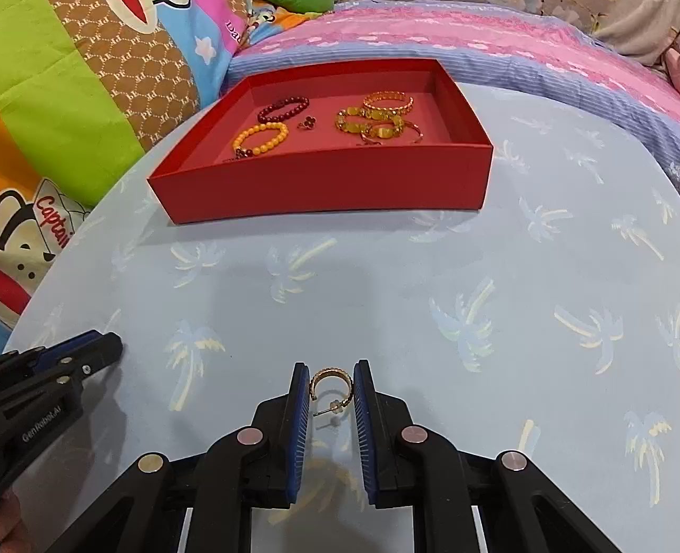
The real-world distance between the surface at column 502, row 58 and the surface at column 223, row 323 is approximately 51.2 centimeters.
The real-world distance between the surface at column 381, row 226 and the surface at column 545, row 423 is approximately 15.2 centimeters.
The real-world distance between the surface at column 169, row 146 and the surface at column 322, row 67 is approximately 21.7 centimeters.
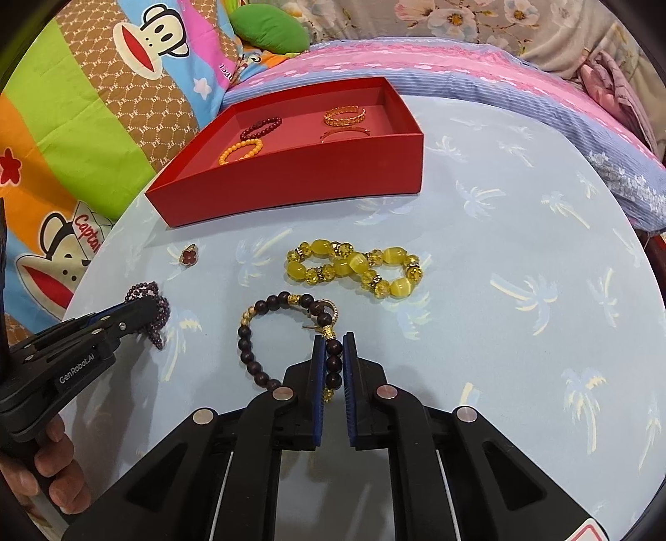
The real-world distance between the surface at column 303, row 316 and the surface at column 240, row 156 is approximately 24.2 centimeters.
The real-world distance between the surface at column 553, row 297 and the surface at column 488, row 310 is approximately 5.2 centimeters.
The real-world distance between the surface at column 412, row 105 and the surface at column 534, row 191 is approximately 23.3 centimeters.
